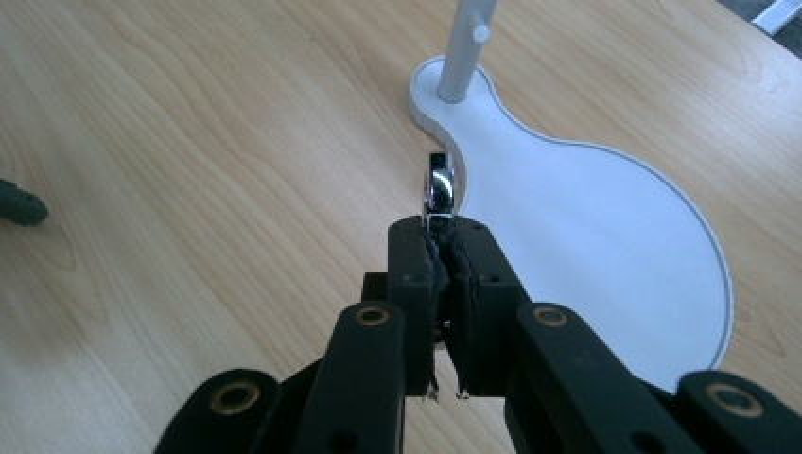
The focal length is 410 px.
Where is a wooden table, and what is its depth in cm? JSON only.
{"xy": [190, 142], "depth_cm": 27.3}
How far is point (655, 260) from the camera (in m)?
0.248
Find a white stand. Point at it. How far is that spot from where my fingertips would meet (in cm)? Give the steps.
Where the fingertips would meet: pixel (432, 250), depth ≈ 11.2 cm
White stand: pixel (606, 227), depth ≈ 25.4 cm
Ahead = object depth - fingertip depth = 25.4 - 11.2 = 14.2 cm
Right of the fingertips ≈ 11.9 cm
Down from the fingertips ≈ -0.6 cm
Straight-line distance = √(ahead² + right² + down²) = √(14.2² + 11.9² + (-0.6)²) = 18.5 cm
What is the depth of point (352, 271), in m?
0.249
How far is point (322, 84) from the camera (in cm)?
29.5
